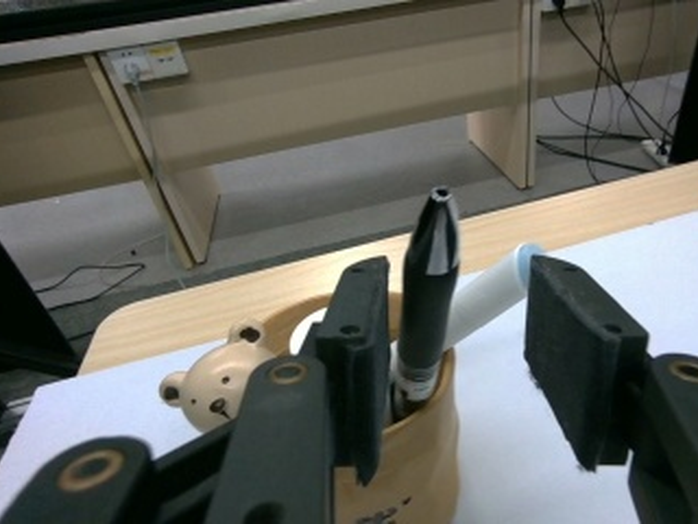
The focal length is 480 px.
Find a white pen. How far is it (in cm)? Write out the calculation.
Pixel: (487, 293)
Edge pixels: (478, 276), (503, 314)
Apparent size = √((503 - 478)² + (314 - 276)²) = 45 px
Real size ≈ 1.3 cm
Distance from the camera = focal length × real size / apparent size = 480 × 1.3 / 45 = 13.9 cm
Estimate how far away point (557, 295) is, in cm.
8.6
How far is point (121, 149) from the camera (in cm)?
134.1
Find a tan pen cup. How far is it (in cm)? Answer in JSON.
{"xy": [417, 459], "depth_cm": 14.6}
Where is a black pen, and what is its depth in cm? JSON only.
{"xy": [428, 287], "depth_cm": 9.1}
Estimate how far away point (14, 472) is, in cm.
22.5
